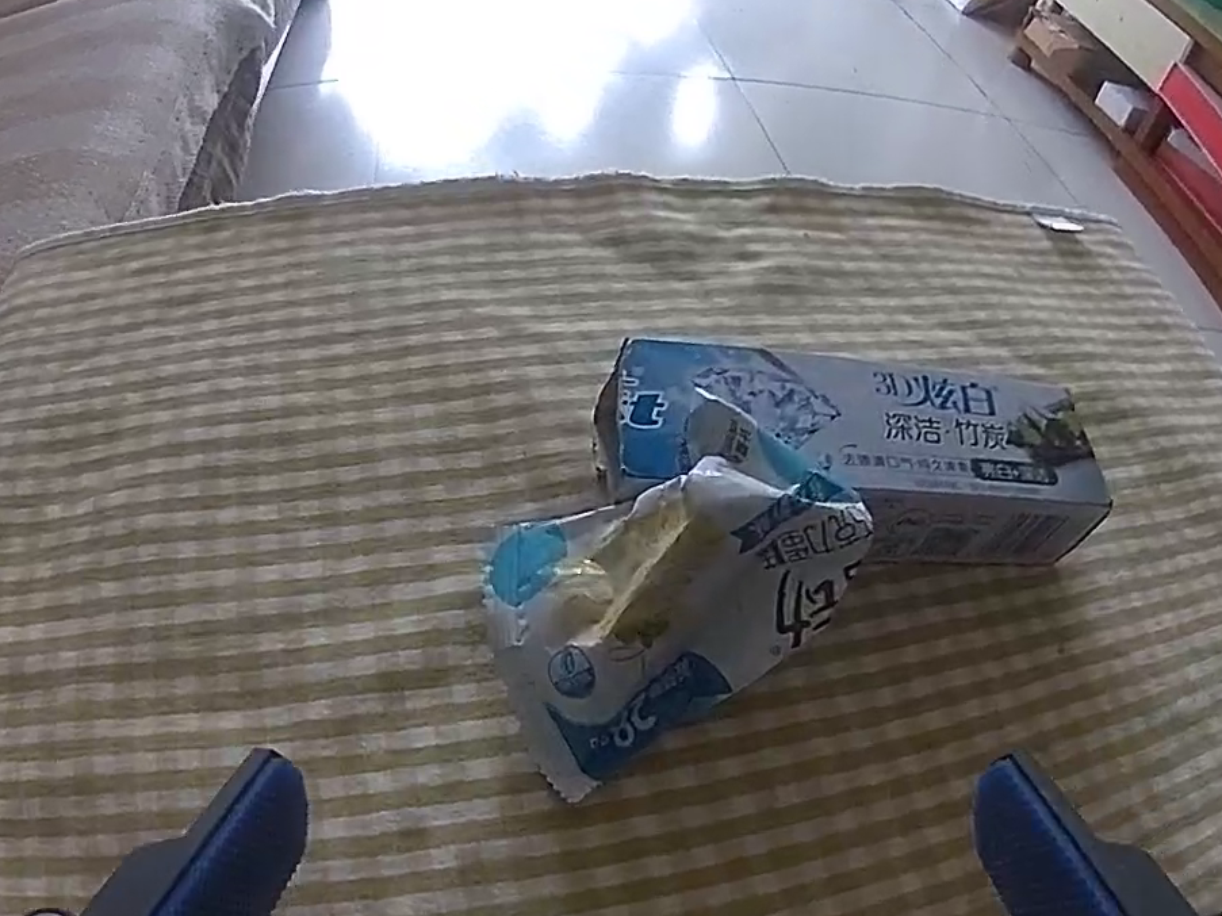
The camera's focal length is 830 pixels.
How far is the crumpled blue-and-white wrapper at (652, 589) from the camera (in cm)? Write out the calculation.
True size ≈ 8.8 cm
Edges: (506, 687), (825, 475)
Size in pixels = √((825 - 506)² + (687 - 475)²) = 383 px
Depth = focal length × true size / size in pixels = 830 × 8.8 / 383 = 19.1 cm
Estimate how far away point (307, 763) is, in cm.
18.2
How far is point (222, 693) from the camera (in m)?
0.19
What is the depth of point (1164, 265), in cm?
121.6
